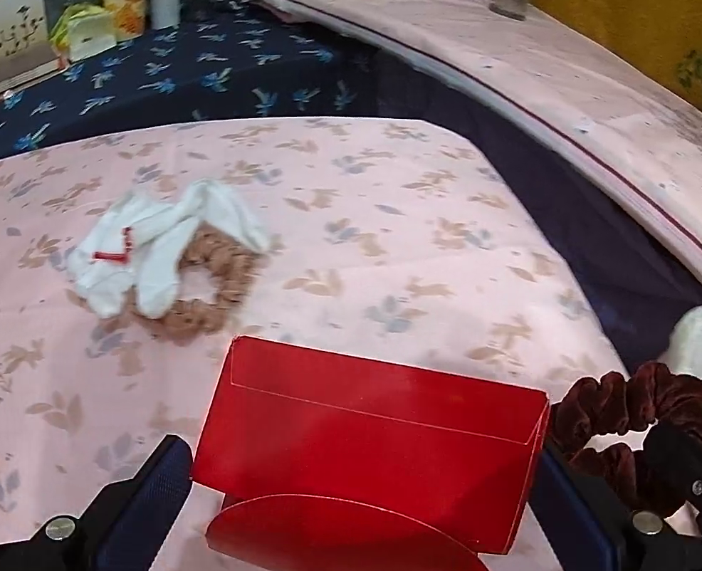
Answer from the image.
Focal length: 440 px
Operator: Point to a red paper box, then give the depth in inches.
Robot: (369, 443), 4.1 in
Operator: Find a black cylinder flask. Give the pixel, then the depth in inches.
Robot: I can't see the black cylinder flask here.
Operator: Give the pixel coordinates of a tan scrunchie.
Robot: (213, 291)
